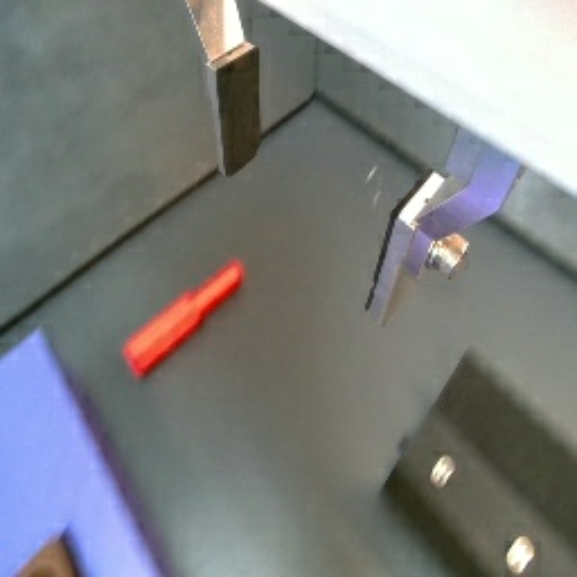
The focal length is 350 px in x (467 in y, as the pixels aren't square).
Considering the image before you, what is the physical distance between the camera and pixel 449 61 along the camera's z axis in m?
0.064

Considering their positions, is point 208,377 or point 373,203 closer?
point 208,377

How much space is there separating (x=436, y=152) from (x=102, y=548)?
1.237 ft

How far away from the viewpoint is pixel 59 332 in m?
0.290

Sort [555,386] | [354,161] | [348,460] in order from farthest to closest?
[354,161], [555,386], [348,460]

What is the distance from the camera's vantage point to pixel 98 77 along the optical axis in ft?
1.033

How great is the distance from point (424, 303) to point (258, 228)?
0.160 meters

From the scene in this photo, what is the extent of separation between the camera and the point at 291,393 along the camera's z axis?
263mm

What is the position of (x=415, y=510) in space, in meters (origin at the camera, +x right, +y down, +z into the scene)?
(0.078, 0.096, 0.204)

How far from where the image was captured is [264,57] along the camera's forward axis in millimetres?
399

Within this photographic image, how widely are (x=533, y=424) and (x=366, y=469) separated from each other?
0.341 ft

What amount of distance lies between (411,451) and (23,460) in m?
0.231

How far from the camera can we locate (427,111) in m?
0.372

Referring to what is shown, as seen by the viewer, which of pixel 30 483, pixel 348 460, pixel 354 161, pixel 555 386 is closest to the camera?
pixel 30 483

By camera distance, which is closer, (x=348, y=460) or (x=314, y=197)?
(x=348, y=460)

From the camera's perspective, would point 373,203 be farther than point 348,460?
Yes

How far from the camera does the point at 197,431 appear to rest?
0.822 feet

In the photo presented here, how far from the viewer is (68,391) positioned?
0.694 feet

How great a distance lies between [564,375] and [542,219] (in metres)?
0.111

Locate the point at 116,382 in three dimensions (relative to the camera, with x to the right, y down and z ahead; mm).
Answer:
(-127, 52, 269)

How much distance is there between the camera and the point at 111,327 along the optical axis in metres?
0.292

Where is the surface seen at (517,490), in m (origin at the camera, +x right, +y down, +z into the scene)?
(0.149, 0.094, 0.221)

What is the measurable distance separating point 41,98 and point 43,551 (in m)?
0.267
